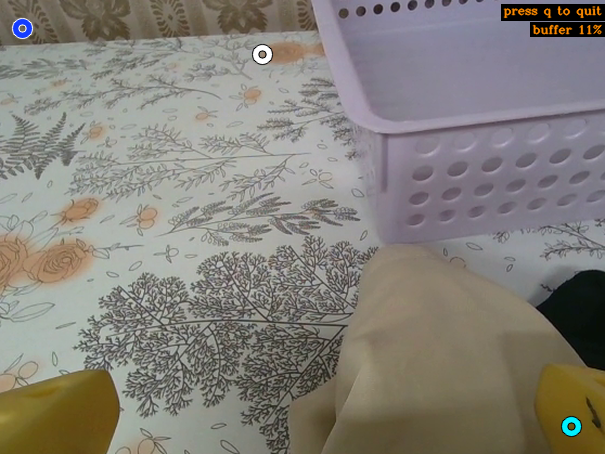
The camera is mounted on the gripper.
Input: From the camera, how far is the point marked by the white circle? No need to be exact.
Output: About 0.37 metres from the camera.
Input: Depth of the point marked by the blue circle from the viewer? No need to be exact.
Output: Somewhere near 0.44 metres.
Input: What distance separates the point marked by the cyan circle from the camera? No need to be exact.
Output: It's roughly 0.08 metres from the lens.
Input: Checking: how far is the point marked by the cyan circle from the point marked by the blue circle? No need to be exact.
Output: Just about 0.55 metres.
